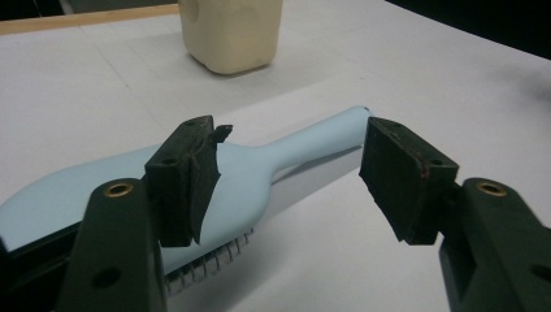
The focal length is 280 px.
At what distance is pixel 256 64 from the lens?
291 millimetres

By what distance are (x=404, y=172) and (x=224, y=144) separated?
105 millimetres

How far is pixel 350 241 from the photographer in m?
0.17

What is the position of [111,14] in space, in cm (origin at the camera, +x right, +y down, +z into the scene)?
(-23.8, -20.5, 40.5)

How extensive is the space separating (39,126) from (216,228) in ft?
0.58

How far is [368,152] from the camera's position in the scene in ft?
0.34

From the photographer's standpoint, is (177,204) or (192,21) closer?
(177,204)

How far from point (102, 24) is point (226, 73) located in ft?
0.66

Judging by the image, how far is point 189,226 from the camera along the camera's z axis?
3.22 inches

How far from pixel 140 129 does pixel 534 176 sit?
12.51 inches

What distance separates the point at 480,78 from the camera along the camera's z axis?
353 mm

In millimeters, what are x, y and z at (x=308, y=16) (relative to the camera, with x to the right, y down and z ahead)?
(52, -223, 448)

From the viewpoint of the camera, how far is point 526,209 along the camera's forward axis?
0.07 meters

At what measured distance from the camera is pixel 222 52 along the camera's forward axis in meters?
0.26

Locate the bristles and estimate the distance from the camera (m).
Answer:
(211,264), 0.147 m

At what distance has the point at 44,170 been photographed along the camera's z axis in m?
0.18

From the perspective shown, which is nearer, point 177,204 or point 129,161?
point 177,204

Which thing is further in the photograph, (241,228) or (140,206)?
(241,228)
